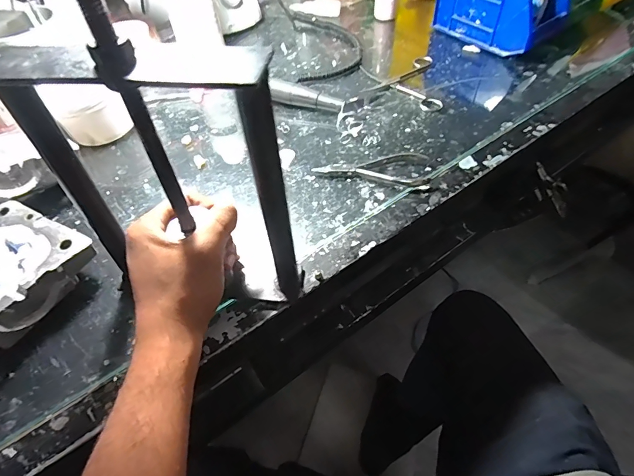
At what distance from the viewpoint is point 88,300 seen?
331 mm

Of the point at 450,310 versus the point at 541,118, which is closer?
the point at 541,118

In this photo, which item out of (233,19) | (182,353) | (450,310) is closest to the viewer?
(182,353)

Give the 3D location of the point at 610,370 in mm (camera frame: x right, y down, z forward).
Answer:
(785, 354, 1000)

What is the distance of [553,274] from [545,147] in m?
0.495

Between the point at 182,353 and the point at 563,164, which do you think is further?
the point at 563,164

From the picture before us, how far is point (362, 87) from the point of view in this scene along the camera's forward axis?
0.521m

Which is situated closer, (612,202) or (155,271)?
(155,271)

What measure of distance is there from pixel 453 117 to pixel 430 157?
0.086m

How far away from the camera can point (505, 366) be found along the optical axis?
2.000 ft

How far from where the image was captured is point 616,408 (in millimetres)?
945

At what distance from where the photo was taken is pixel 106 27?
0.179 meters

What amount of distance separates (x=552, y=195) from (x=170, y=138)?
1.744 feet

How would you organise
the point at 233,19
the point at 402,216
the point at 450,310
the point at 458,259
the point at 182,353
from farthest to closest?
the point at 458,259, the point at 450,310, the point at 233,19, the point at 402,216, the point at 182,353

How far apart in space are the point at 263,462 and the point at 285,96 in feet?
2.696

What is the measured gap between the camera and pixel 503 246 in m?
1.272

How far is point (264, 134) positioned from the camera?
0.688 feet

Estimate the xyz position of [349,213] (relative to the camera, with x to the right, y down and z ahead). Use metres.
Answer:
(0.033, -0.024, 0.379)

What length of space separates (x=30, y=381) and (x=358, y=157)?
364 millimetres

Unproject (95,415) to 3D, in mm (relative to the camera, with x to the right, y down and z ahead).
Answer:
(-159, 127, 272)

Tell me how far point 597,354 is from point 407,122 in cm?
98.9

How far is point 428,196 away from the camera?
1.279 ft

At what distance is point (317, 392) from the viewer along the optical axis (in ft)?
3.267
